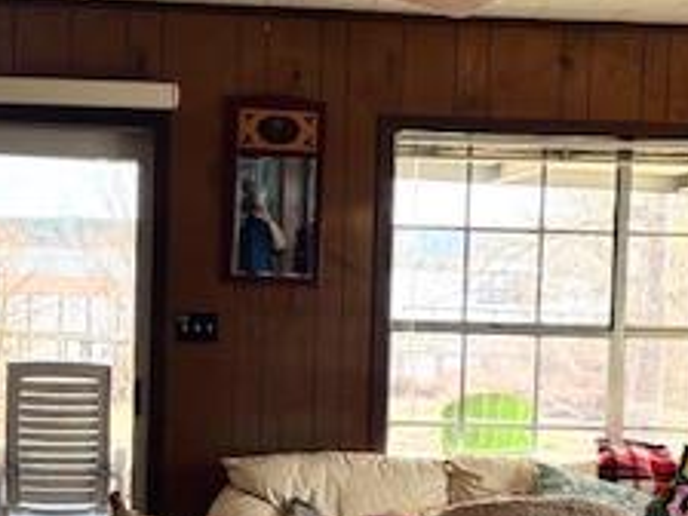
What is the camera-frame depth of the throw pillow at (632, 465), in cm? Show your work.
Edge pixels: (596, 452), (675, 473)
True span across the line of sight ≈ 30.5 cm
Apparent span = sqrt((675 - 596)^2 + (473 - 452)^2) = 82 px
Focal length ≈ 1350 px
Depth = focal length * true span / apparent span = 1350 * 30.5 / 82 = 502.1 cm
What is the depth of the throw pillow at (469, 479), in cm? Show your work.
Edge pixels: (446, 490), (502, 490)
True span across the line of sight ≈ 20.1 cm
Apparent span = 502 - 446 = 56 px
Depth = focal length * true span / apparent span = 1350 * 20.1 / 56 = 484.6 cm
